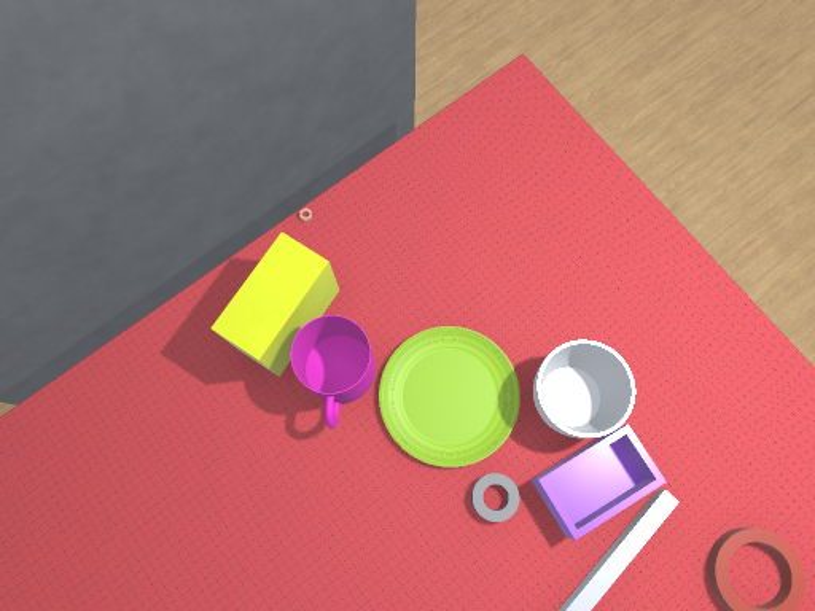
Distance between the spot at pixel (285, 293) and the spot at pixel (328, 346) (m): 0.13
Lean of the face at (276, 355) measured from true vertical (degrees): 0
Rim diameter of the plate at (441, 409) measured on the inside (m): 0.18
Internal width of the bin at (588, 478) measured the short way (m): 0.06
